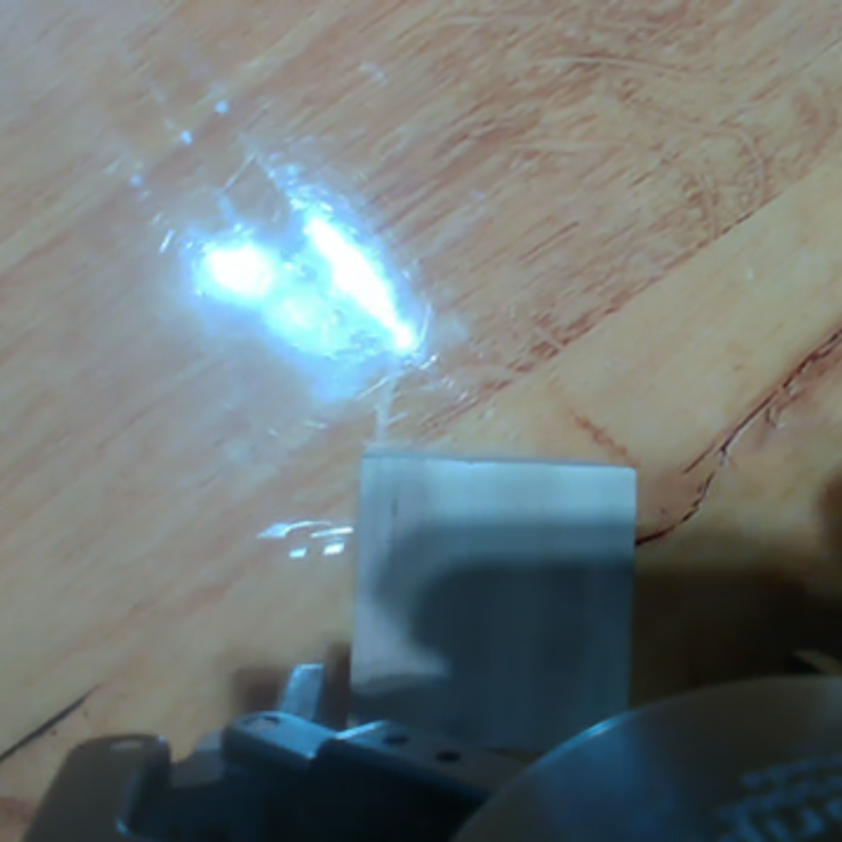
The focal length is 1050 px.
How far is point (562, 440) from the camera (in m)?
0.280
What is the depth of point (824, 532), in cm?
28.1
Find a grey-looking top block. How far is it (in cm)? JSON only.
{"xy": [499, 539], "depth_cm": 22.0}
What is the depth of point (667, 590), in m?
0.281
